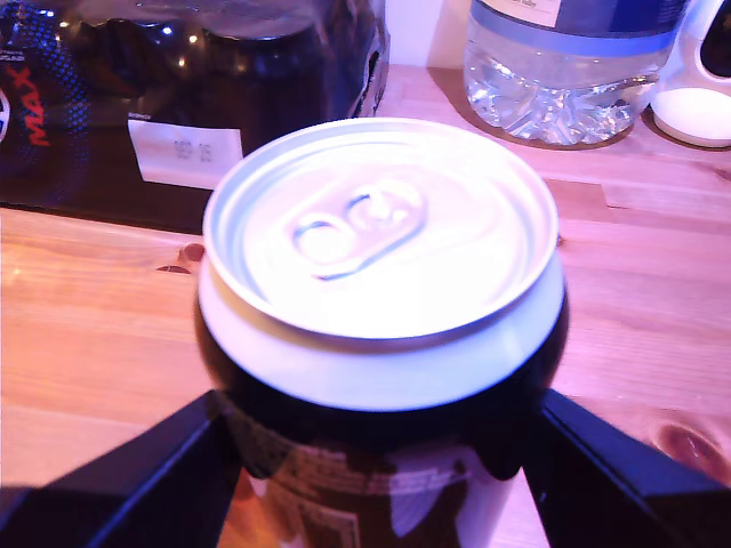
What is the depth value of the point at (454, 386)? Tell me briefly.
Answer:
Around 7.4 cm.
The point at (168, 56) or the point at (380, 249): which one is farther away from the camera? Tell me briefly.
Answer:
The point at (168, 56) is the farther one.
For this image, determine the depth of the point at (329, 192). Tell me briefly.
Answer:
It's 9.9 cm away.
